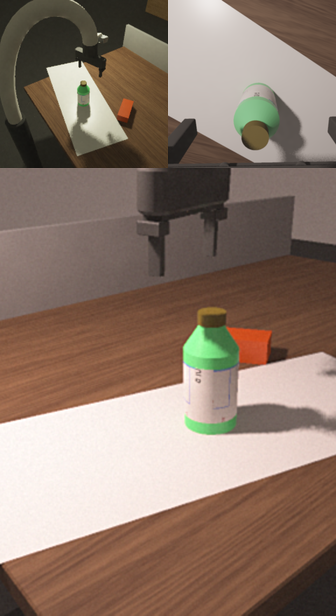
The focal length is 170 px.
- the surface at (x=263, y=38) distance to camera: 290 mm
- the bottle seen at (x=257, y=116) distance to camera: 202 mm
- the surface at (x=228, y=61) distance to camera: 303 mm
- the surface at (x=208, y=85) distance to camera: 315 mm
